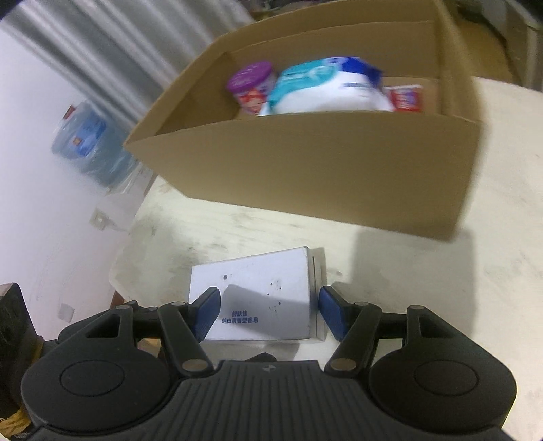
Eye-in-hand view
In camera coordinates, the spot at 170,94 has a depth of 0.265 metres.
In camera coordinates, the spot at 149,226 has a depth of 0.331 metres.
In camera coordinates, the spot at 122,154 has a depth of 0.923 metres.
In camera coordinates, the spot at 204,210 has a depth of 0.283 metres.
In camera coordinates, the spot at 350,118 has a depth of 0.092 metres.
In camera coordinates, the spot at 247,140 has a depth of 0.136 metres.
